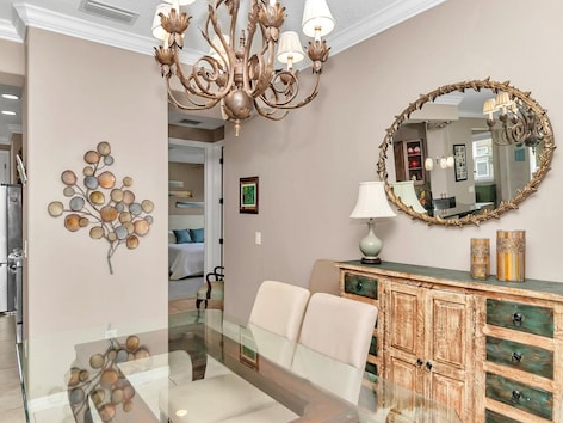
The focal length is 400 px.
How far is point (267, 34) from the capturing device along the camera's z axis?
5.84ft

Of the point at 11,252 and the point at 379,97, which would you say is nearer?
the point at 379,97

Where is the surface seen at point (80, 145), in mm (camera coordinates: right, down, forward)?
(-1541, -506, 3189)

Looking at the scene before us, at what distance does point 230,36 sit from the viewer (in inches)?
76.0

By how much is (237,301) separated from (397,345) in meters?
2.54

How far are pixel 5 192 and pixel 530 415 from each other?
5.86m

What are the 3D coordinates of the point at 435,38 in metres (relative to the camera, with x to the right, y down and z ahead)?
(0.97, -1.08, 2.51)

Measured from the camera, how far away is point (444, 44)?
8.07ft

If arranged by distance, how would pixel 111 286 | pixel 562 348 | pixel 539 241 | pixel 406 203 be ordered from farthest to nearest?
pixel 111 286, pixel 406 203, pixel 539 241, pixel 562 348

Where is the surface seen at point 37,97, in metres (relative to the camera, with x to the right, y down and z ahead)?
(-1.77, -0.82, 3.04)

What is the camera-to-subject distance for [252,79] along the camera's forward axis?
1.95 metres

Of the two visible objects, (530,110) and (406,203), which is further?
(406,203)

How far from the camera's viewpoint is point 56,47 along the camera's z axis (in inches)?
123

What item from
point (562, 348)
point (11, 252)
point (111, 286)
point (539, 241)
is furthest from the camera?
point (11, 252)

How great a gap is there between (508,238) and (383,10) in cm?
176

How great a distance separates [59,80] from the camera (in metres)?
3.13

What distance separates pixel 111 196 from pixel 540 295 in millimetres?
2999

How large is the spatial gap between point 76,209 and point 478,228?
9.34ft

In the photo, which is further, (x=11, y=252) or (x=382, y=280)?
(x=11, y=252)

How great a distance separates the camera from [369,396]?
4.99 feet

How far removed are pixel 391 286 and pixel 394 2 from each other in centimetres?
185

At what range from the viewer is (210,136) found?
587 centimetres

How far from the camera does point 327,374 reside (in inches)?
66.8
